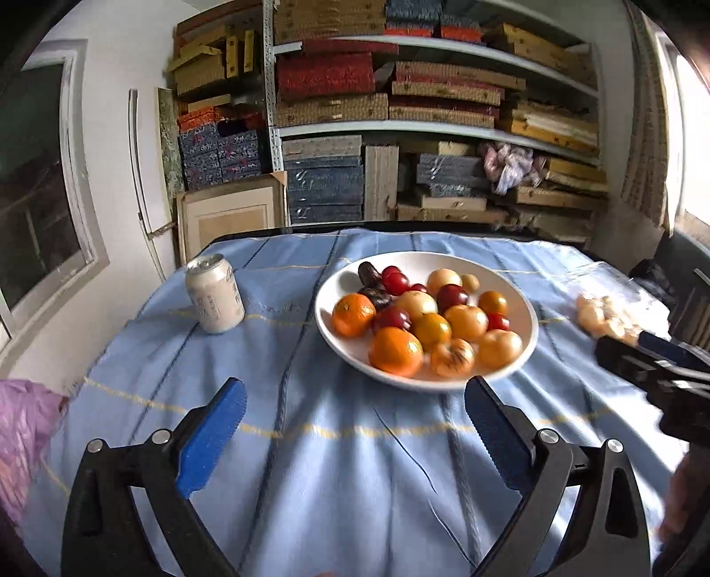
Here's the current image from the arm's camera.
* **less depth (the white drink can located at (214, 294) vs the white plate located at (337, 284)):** white drink can
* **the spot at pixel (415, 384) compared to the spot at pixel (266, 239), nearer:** spot at pixel (415, 384)
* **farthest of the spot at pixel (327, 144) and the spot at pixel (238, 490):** spot at pixel (327, 144)
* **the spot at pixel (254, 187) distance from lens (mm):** 1204
